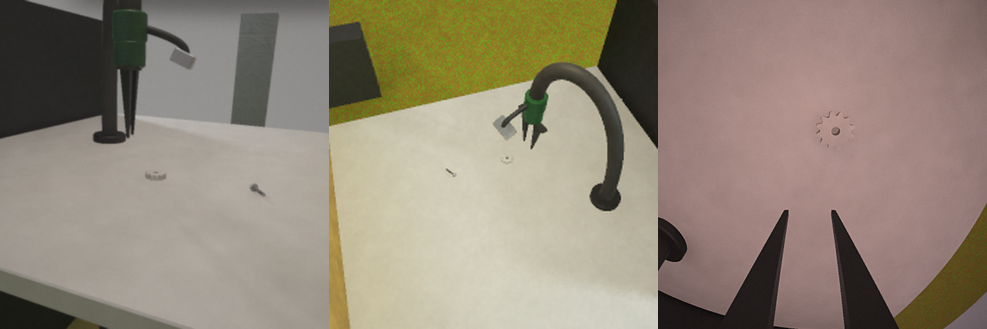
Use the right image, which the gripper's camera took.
Shift needed to aim at the gear at column 838, row 136, excluding any forward motion?
A: 1 inch right, 2 inches down
B: 1 inch left, 2 inches down
C: 1 inch left, 2 inches up
D: 1 inch right, 2 inches up
Answer: D
if the hand moves 4.3 inches straight ahead, does it still fall short of the gear at column 838, row 136
A: No
B: Yes
Answer: A
